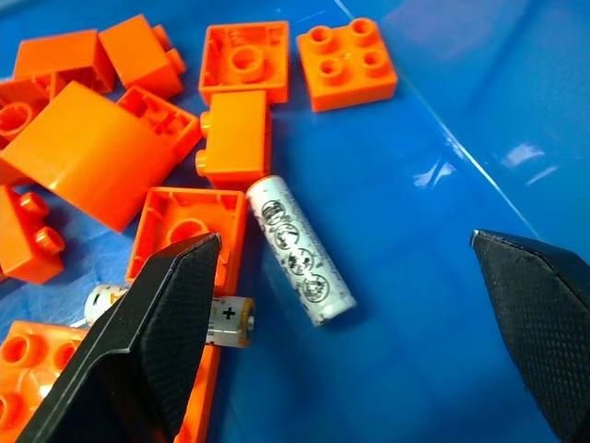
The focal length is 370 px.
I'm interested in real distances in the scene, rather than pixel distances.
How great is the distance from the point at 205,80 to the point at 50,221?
0.250 feet

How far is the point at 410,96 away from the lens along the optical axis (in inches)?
5.76

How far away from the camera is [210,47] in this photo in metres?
0.142

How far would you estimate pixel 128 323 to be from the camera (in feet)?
0.205

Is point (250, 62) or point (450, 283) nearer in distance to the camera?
point (450, 283)

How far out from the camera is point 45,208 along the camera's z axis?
0.126 metres

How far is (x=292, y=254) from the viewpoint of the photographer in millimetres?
113

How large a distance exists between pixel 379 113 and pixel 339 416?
0.108 m

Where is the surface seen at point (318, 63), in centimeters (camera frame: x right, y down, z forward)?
(1.0, -6.0, 13.8)

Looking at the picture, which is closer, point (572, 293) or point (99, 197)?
point (572, 293)

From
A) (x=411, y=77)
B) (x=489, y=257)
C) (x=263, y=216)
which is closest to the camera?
(x=489, y=257)

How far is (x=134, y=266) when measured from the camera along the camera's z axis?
112 millimetres

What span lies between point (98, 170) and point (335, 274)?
0.079m

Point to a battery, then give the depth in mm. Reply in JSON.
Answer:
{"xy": [300, 249], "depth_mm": 114}

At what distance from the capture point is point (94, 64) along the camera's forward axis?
13.9cm

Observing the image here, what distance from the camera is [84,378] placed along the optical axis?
0.054 meters

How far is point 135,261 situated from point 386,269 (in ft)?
0.260

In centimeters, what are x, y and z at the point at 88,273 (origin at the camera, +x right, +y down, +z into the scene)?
(-6.9, 1.8, 12.2)
